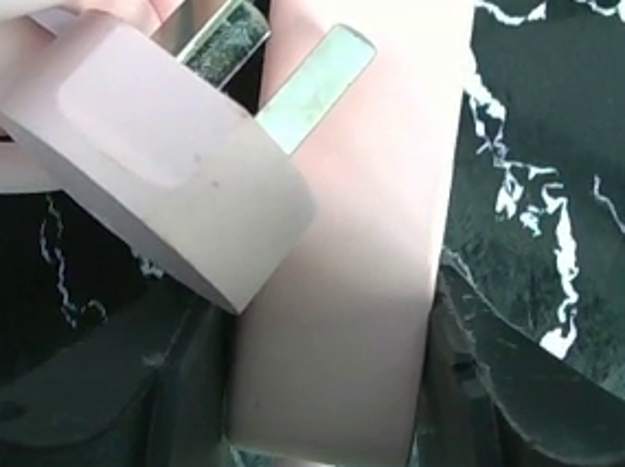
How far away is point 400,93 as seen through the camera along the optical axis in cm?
11.4

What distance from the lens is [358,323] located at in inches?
4.76

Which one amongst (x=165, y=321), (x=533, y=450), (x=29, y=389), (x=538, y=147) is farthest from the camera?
(x=538, y=147)

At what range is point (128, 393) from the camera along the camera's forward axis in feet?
0.28

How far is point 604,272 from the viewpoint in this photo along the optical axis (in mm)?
205

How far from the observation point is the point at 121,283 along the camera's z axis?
0.484 ft

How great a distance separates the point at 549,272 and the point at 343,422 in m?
0.09

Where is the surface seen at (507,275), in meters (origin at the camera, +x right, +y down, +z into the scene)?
(0.043, 0.009, 0.190)

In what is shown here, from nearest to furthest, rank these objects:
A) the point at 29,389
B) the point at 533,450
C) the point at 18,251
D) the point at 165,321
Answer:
the point at 533,450
the point at 29,389
the point at 165,321
the point at 18,251

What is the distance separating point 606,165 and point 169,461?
0.14 meters

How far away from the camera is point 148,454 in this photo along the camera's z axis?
0.263 ft

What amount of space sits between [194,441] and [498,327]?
3.9 cm

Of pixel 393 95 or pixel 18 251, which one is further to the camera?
pixel 18 251

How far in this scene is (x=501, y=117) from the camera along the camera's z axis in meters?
0.18

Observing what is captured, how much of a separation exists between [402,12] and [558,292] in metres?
0.11

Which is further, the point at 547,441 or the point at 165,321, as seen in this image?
the point at 165,321

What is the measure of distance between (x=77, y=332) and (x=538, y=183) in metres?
0.10

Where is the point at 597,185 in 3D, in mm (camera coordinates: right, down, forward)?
(67, -11, 198)

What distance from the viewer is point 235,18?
0.11m

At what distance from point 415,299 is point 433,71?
0.03m

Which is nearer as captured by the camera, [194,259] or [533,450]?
[533,450]

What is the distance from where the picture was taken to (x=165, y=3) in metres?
0.11

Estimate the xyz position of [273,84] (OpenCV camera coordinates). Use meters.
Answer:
(-0.005, -0.020, 0.114)
